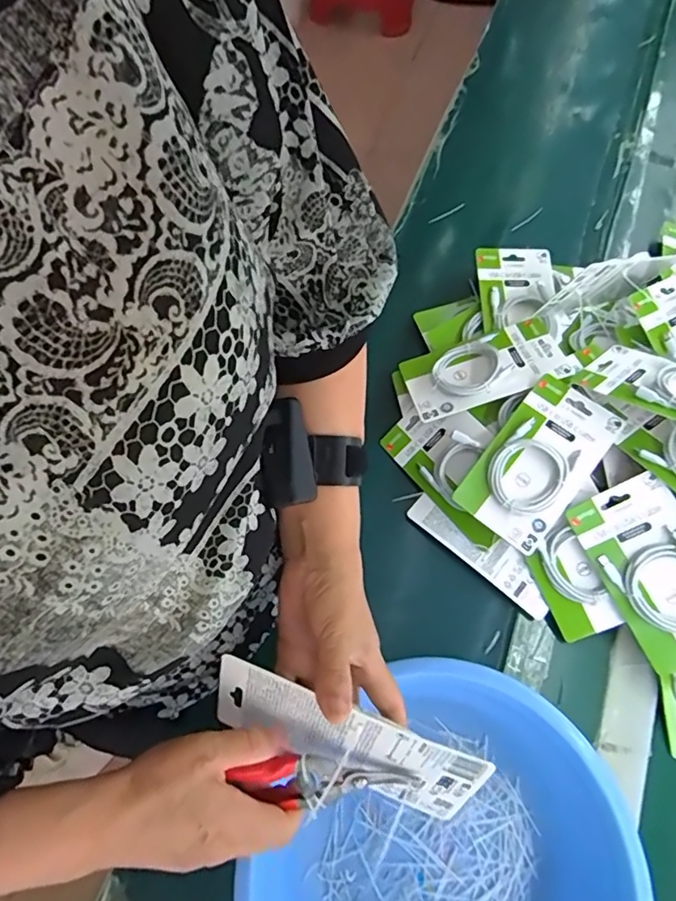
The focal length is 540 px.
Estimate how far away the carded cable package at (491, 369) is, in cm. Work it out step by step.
Endpoints: (409, 397), (559, 346)
Real span ≈ 19.2 cm
Span in pixels = √((559 − 409)² + (397 − 346)²) = 158 px
Depth = focal length × real span / span in pixels = 540 × 19.2 / 158 = 65.6 cm
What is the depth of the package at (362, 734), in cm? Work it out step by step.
Endpoints: (221, 661), (494, 773)
Real span ≈ 19.7 cm
Span in pixels = √((494 − 221)² + (773 − 661)²) = 295 px
Depth = focal length × real span / span in pixels = 540 × 19.7 / 295 = 36.1 cm
